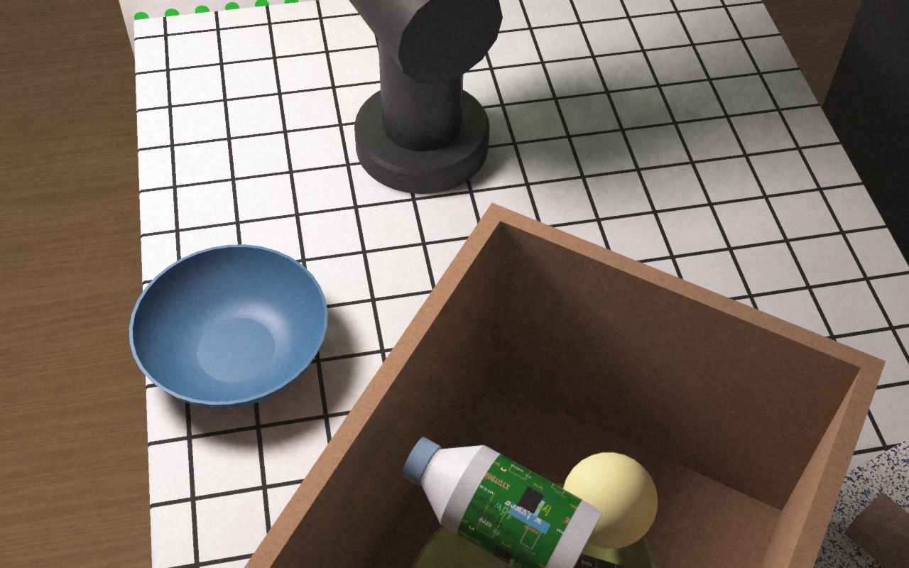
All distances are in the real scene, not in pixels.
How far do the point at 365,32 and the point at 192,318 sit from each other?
1.430ft

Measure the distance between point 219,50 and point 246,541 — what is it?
1.973 ft

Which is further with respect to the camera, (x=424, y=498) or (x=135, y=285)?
(x=135, y=285)

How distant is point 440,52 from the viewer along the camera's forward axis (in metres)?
1.018

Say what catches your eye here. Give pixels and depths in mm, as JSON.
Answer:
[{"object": "bottle", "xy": [502, 505], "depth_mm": 715}, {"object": "bowl", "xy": [229, 325], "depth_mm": 1045}]

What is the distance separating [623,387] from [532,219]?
0.173 m

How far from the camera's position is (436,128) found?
1.119 metres

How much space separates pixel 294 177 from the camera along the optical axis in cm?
116.4

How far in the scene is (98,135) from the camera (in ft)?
7.814

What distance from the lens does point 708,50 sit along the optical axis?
129.5 centimetres

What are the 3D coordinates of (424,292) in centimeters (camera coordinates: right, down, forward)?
(-2.9, 0.8, 107.7)

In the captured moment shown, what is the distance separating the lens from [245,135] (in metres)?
1.199

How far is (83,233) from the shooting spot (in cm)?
221.9

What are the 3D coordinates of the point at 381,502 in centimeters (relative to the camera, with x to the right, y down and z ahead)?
(-5.4, 16.3, 84.7)

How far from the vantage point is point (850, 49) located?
1.583m

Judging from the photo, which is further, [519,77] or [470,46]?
[519,77]

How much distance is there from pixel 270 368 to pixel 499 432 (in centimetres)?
21.3

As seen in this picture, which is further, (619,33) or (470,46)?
(619,33)
